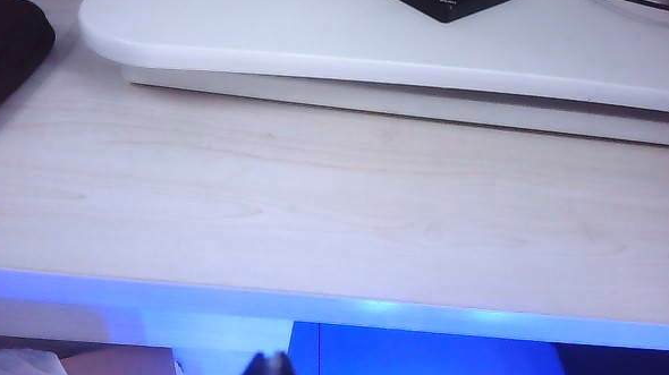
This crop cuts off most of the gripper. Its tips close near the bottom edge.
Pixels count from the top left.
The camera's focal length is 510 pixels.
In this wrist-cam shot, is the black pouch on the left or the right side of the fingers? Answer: left
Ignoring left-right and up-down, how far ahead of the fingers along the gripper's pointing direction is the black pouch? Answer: about 275 mm
